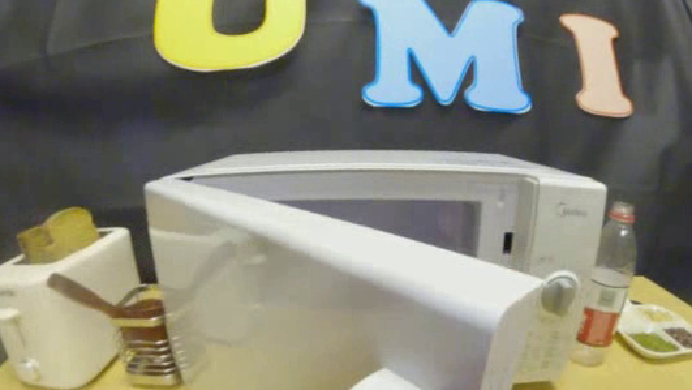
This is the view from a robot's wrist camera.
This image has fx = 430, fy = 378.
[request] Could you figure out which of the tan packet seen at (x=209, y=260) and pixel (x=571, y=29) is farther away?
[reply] Can't see any tan packet.
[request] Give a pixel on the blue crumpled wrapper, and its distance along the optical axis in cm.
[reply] Blue crumpled wrapper not visible.
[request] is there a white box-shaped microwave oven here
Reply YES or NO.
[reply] YES.
